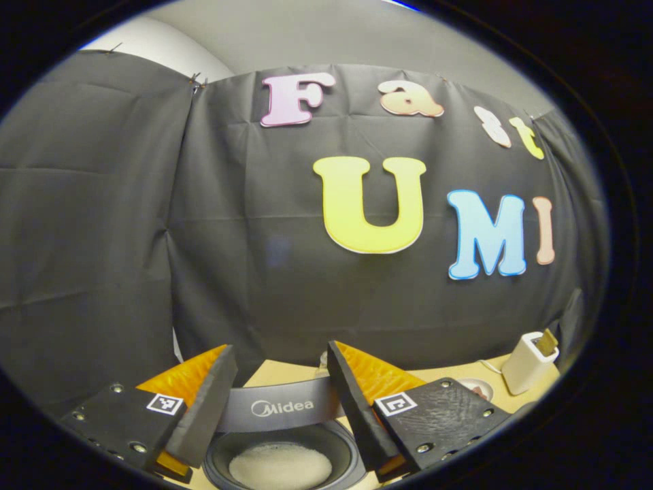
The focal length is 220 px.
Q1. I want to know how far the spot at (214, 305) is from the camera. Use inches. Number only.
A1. 25.6

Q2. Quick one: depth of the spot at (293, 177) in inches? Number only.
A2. 25.8

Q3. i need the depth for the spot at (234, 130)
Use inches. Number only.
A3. 26.8

